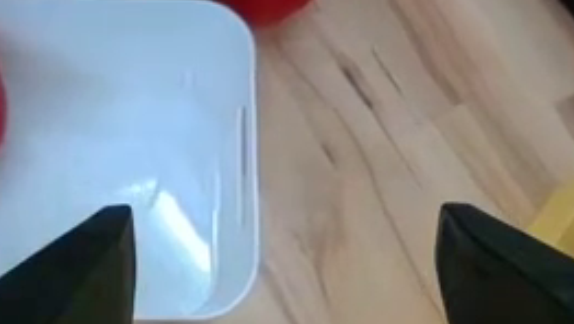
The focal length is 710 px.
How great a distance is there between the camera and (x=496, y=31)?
0.436 m

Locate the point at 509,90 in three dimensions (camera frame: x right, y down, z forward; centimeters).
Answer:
(12.7, -4.2, 42.4)

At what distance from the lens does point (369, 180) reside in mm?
391

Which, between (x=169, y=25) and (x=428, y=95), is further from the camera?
(x=428, y=95)

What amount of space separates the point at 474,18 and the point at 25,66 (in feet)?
0.856

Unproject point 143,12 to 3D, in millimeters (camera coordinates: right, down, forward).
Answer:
(-65, -68, 316)

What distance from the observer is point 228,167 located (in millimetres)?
349

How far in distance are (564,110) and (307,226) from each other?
16.9cm

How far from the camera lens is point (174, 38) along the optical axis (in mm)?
334

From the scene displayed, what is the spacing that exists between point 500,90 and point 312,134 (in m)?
0.116

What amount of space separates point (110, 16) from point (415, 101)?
0.594 ft

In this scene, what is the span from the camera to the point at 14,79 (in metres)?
0.355

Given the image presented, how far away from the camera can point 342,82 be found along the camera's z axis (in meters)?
0.406

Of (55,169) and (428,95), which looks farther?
(428,95)

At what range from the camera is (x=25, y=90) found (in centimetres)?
36.2

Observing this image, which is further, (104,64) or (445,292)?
(104,64)

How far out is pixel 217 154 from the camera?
368 mm

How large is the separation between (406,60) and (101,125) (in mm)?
177

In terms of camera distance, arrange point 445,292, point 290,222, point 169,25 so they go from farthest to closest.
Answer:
point 290,222, point 169,25, point 445,292

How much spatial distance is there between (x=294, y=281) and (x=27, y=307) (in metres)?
0.300

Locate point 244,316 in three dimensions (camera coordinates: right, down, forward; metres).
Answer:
(-0.022, 0.075, 0.356)

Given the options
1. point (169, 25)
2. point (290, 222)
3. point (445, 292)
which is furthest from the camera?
point (290, 222)

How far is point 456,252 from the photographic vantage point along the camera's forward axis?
102 millimetres
